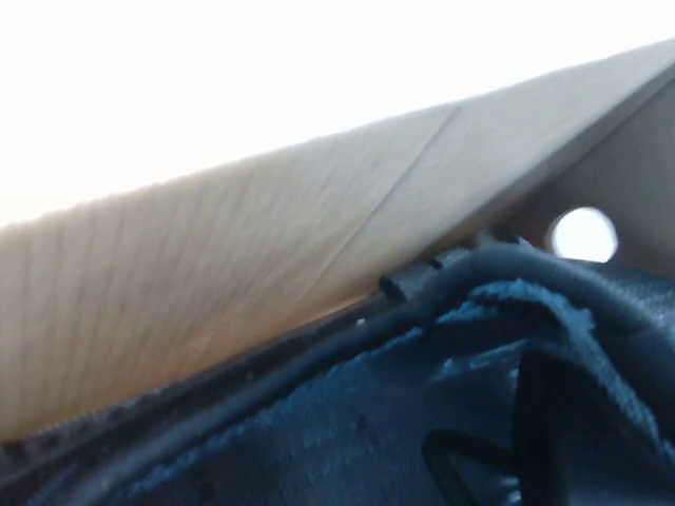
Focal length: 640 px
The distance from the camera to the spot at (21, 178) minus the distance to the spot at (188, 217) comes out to -0.8 inches.
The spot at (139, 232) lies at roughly 4.2 inches from the camera.
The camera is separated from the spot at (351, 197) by 5.8 inches.
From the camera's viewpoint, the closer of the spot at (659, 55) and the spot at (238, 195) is the spot at (238, 195).
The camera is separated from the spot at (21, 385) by 5.2 inches.
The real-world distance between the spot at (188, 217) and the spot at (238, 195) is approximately 0.4 inches.
